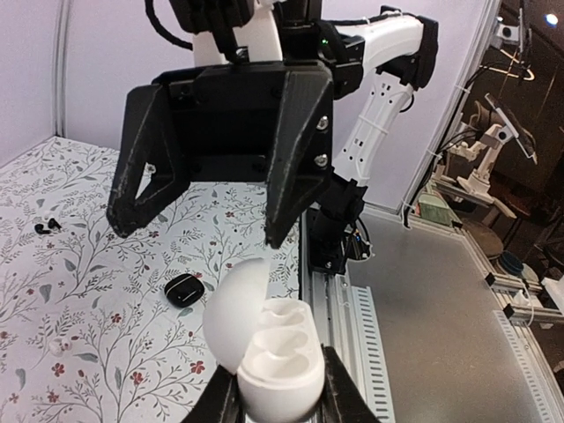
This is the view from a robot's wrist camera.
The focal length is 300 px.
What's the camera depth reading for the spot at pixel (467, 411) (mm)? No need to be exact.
316
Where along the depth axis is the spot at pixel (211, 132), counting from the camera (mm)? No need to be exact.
168
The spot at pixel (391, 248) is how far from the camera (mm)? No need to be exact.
637
